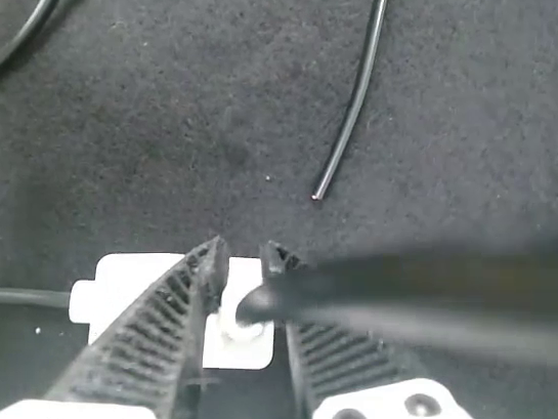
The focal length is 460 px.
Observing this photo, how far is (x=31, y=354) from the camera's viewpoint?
141mm

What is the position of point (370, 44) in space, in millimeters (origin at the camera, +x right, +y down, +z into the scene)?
(28, -51, 144)

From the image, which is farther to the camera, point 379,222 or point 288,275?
point 379,222

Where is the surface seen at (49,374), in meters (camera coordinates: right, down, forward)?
(-0.069, 0.049, 0.141)

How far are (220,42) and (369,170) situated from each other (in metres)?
0.06

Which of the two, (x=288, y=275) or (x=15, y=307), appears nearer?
(x=288, y=275)

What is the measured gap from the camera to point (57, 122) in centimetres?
14.1

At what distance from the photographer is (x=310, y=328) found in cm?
9.8

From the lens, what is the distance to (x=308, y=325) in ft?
0.33

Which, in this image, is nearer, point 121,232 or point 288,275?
point 288,275

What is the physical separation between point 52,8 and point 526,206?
15.9 centimetres

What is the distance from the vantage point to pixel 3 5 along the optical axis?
0.14 meters

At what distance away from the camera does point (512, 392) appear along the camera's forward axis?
147 mm

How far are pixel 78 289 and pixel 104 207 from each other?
0.087ft

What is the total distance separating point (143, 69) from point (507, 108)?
0.12 m

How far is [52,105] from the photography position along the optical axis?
0.14 m

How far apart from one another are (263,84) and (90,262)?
76mm

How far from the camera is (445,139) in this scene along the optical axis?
0.15 m

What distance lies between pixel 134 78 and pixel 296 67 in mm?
50

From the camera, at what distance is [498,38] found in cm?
14.8

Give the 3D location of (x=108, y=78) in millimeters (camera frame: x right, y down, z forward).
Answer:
(-52, -40, 142)
